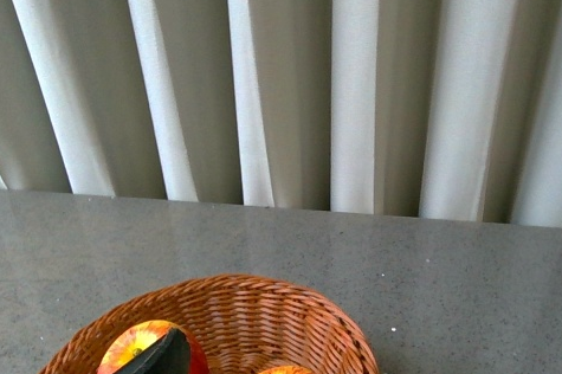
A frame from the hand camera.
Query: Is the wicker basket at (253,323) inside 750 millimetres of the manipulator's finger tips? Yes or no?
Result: yes
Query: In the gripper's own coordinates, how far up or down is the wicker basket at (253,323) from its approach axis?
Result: down: 194 millimetres
